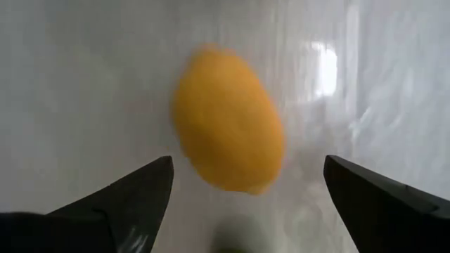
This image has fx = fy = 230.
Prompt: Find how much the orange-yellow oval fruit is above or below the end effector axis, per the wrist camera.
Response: 0.6 centimetres up.

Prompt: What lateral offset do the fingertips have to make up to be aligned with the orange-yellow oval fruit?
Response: 0.9 centimetres to the left.

